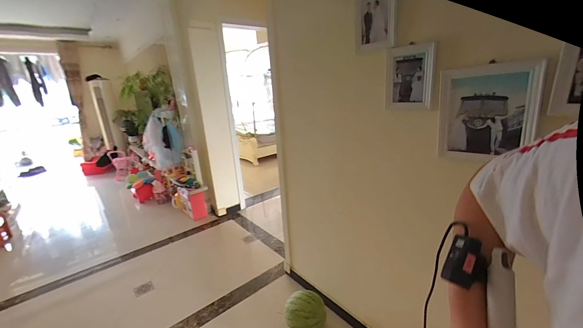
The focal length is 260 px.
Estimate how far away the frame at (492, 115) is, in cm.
80.6
